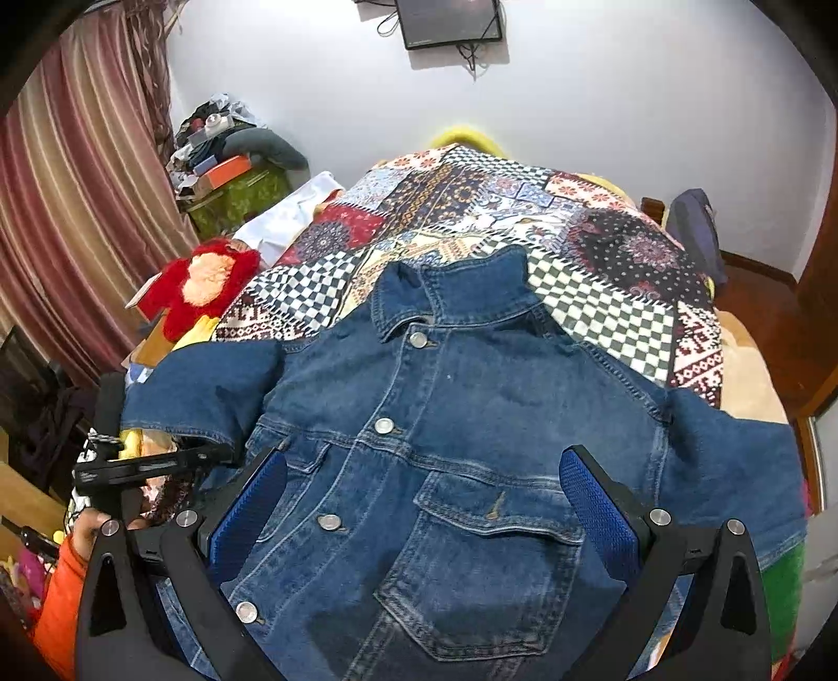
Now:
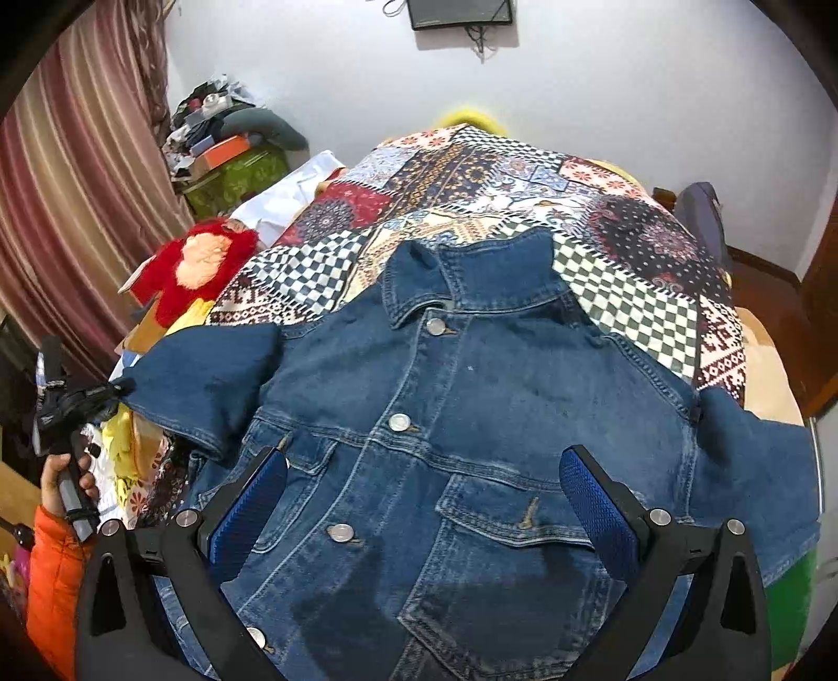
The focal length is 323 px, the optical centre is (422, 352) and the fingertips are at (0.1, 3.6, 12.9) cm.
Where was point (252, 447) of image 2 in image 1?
[254, 450]
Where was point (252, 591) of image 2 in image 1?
[248, 572]
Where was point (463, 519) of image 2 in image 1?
[437, 511]
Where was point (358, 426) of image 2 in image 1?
[348, 430]
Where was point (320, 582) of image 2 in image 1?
[308, 563]
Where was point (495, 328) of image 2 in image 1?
[472, 340]
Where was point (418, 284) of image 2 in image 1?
[402, 302]
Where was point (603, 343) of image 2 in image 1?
[574, 351]
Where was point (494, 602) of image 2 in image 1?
[460, 584]
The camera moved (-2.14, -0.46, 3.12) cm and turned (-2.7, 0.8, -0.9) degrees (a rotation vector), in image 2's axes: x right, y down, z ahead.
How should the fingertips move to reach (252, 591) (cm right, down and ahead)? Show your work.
In image 1: (248, 572)
Lens distortion: too large to triangulate
Depth by eye ≈ 13.9 cm
Right of the camera ≈ -10.6 cm
Down from the camera ≈ 15.0 cm
Offset = (right, down, depth) - fingertips = (-10.6, 15.0, 13.9) - (0.1, 3.6, 12.9) = (-10.7, 11.4, 1.0) cm
Between the fingers? no
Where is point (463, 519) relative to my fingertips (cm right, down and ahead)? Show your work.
In image 1: (437, 511)
Lens distortion: too large to triangulate
Depth by eye ≈ 19.7 cm
Right of the camera ≈ 2.8 cm
Down from the camera ≈ 11.3 cm
Offset = (right, down, depth) - fingertips = (2.8, 11.3, 19.7) - (0.1, 3.6, 12.9) = (2.7, 7.7, 6.8) cm
Between the fingers? no
